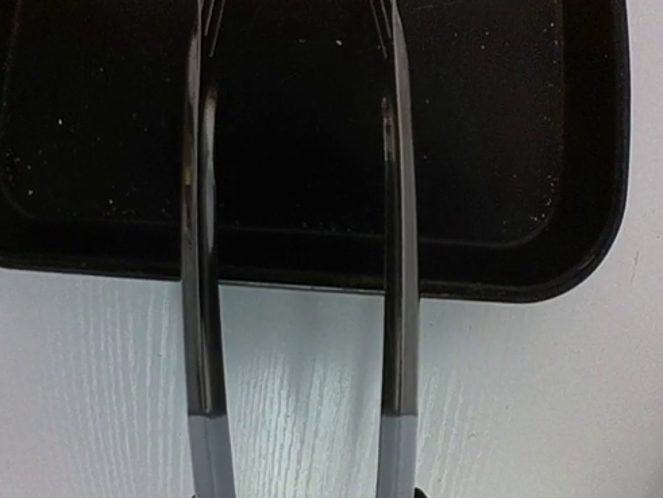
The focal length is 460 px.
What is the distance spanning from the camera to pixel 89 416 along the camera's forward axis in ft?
0.53

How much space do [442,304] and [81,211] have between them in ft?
0.44

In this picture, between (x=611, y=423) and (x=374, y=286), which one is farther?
(x=611, y=423)

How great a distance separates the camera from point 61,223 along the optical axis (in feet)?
0.48

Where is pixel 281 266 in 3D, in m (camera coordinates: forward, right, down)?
(0.136, -0.015, 0.005)

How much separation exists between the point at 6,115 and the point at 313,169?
123mm

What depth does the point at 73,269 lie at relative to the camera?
0.13 meters

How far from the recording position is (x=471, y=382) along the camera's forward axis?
16.5 cm

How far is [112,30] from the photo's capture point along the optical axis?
14.4cm

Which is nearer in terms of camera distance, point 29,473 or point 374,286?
point 374,286

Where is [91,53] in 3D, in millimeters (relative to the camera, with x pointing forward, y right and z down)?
(144, -87, -73)

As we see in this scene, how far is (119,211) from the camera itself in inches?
5.95

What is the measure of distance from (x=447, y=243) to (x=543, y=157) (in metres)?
0.05

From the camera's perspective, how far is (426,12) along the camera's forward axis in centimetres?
14.8

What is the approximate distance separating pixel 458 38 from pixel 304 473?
17.2 centimetres

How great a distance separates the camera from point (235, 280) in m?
0.13

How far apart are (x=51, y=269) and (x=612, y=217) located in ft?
0.60

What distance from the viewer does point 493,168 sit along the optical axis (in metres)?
0.15

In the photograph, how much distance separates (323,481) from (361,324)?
6.7 cm

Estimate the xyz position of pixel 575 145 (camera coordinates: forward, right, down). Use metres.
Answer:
(0.149, 0.088, -0.038)
